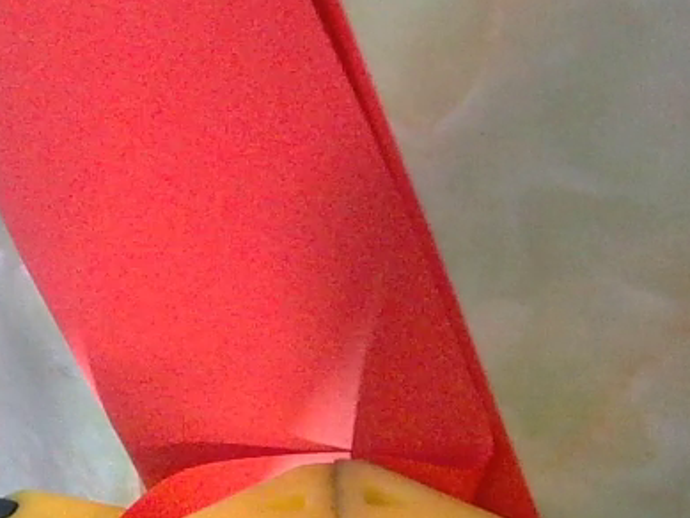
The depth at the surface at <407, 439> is 8 cm.
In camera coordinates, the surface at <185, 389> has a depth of 12 cm.
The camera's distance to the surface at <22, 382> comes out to 19 cm.
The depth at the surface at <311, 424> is 9 cm.
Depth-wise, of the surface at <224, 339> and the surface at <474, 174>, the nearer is the surface at <474, 174>.
